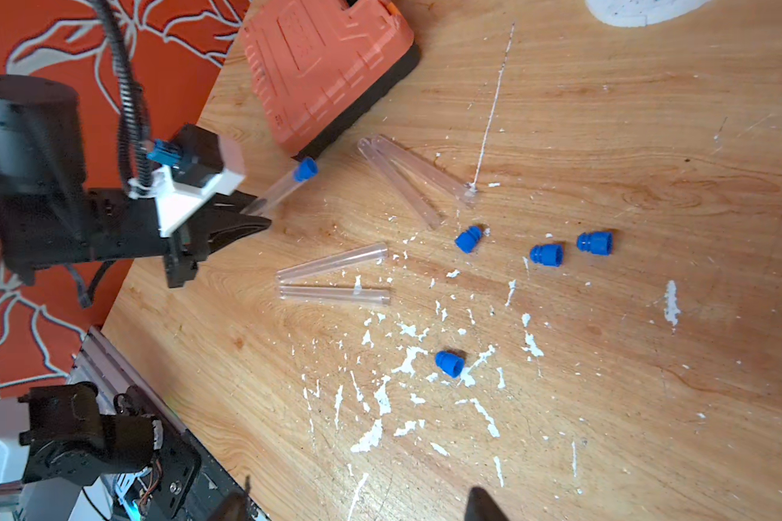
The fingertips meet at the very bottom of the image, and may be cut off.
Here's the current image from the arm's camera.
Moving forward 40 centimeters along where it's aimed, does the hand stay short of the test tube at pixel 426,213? no
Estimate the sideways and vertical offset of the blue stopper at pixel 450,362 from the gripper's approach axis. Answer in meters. 0.073 meters to the right; 0.110 meters down
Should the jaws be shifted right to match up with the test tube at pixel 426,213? yes
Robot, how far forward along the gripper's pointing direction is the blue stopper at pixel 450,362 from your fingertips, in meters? ~0.201 meters
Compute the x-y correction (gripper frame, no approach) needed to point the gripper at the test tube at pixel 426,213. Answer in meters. 0.065 meters to the right; 0.030 meters down
